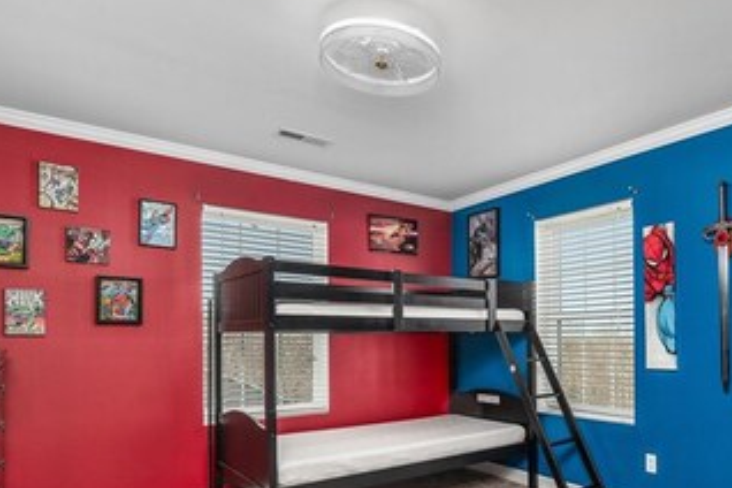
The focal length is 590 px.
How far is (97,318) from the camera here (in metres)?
3.95

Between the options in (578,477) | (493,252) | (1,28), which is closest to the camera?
(1,28)

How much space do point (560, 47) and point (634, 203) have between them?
149 centimetres

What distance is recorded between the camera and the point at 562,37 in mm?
2516

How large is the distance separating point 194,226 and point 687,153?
318cm

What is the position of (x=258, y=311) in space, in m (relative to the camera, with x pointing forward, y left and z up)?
(3.42, 0.53, -0.39)

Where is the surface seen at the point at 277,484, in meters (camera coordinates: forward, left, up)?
(3.19, 0.44, -1.29)

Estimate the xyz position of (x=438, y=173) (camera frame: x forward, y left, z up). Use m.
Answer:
(4.56, -0.60, 0.51)

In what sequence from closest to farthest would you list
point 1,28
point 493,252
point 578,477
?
1. point 1,28
2. point 578,477
3. point 493,252

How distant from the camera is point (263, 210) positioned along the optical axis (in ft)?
14.9

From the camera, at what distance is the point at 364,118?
3.59 meters

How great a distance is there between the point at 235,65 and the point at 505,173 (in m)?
2.19

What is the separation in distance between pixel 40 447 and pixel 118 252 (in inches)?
47.0

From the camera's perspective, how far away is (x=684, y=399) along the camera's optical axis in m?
3.11

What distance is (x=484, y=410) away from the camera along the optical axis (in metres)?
4.51

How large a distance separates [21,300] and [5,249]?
28 centimetres

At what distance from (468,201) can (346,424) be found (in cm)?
215

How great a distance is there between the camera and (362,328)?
3506 millimetres

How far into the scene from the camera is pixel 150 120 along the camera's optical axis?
3898 mm

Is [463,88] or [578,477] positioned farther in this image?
[578,477]

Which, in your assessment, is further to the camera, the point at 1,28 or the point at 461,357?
the point at 461,357

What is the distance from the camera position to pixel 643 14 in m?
2.28

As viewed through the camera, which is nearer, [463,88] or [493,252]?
[463,88]
